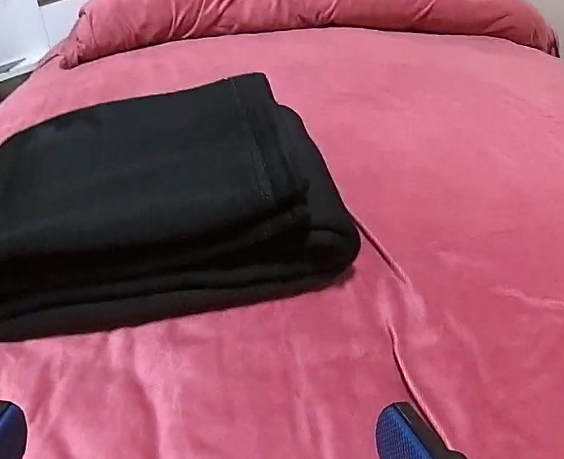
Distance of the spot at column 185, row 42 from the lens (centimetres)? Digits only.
100.4

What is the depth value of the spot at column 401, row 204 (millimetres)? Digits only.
353

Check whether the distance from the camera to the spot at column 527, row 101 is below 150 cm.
yes

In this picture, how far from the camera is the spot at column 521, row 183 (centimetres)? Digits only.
38.8

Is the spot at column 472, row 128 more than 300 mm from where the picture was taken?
yes

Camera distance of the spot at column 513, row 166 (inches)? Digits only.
16.4

